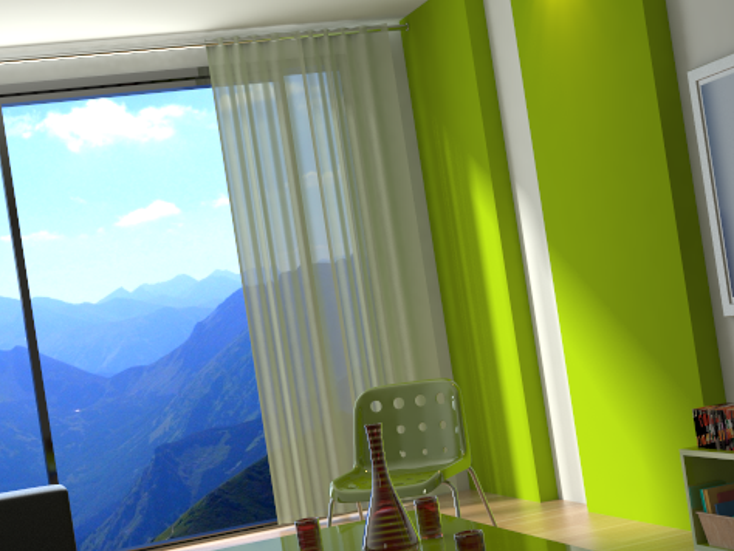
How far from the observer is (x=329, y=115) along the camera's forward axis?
7.41 meters

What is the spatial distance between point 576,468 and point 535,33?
206 cm

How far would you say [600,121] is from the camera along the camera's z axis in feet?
18.8

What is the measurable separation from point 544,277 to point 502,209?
427mm

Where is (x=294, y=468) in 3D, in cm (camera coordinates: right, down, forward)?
(-38, 102, 720)

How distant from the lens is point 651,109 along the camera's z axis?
5359mm

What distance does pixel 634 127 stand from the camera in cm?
549

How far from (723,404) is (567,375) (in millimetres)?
1304

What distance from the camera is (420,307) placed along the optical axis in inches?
294

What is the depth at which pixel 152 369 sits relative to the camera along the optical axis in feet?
43.4

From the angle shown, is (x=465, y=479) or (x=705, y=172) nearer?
(x=705, y=172)

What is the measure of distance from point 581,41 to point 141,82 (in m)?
2.52

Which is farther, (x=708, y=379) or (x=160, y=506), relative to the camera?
(x=160, y=506)

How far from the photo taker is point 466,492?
295 inches

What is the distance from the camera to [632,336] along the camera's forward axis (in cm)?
572

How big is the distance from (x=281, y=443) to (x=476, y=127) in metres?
1.91

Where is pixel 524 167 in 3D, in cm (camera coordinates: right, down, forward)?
(76, -52, 669)

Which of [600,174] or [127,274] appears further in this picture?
[127,274]

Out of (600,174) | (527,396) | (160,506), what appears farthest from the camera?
(160,506)

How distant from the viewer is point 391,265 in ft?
24.4

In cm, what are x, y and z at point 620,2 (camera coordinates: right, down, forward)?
(100, -108, 547)

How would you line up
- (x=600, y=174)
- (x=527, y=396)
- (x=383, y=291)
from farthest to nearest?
(x=383, y=291)
(x=527, y=396)
(x=600, y=174)

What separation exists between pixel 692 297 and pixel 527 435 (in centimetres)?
174
